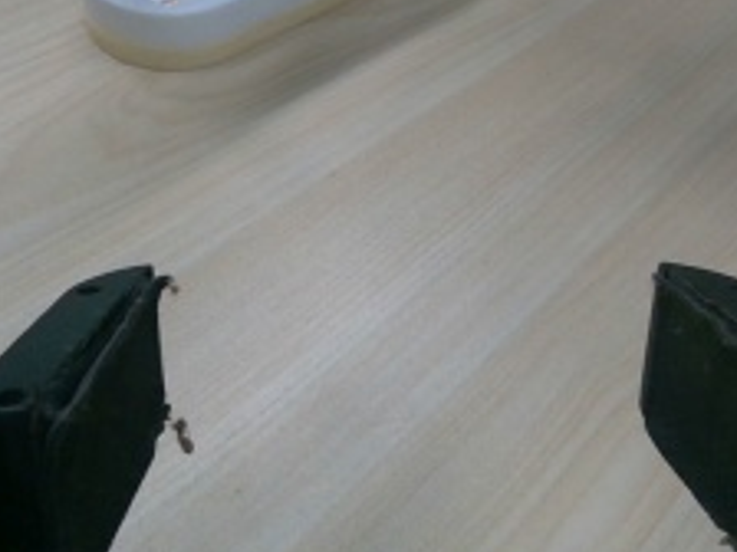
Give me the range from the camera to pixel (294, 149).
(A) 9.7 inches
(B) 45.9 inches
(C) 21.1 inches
(A) 9.7 inches
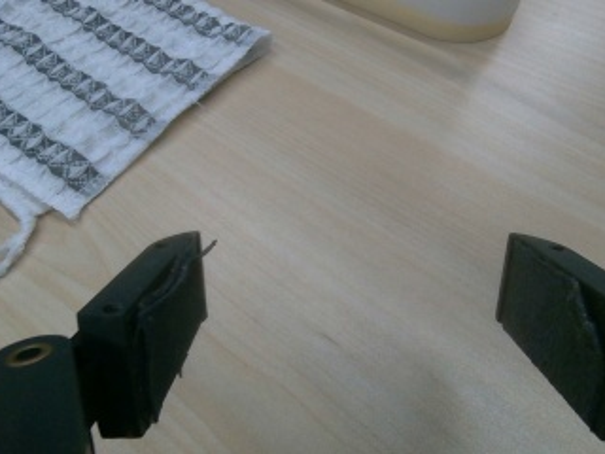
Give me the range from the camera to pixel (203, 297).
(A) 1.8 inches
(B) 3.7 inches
(B) 3.7 inches
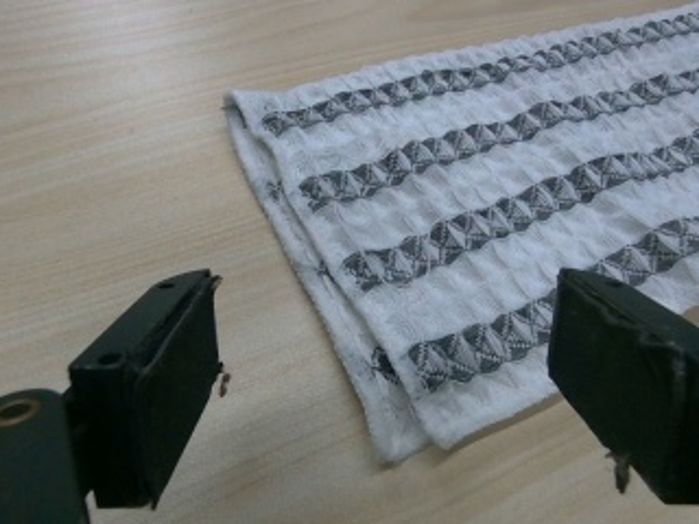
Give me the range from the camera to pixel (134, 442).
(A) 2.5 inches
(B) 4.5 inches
(A) 2.5 inches
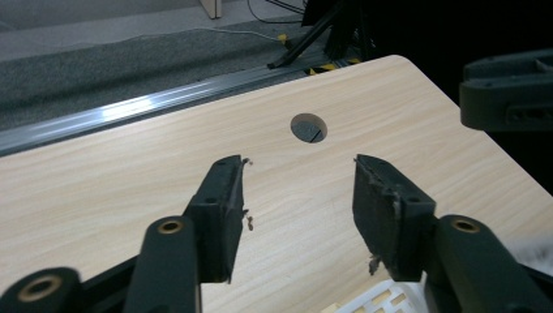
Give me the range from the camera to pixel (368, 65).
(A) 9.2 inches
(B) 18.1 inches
(B) 18.1 inches
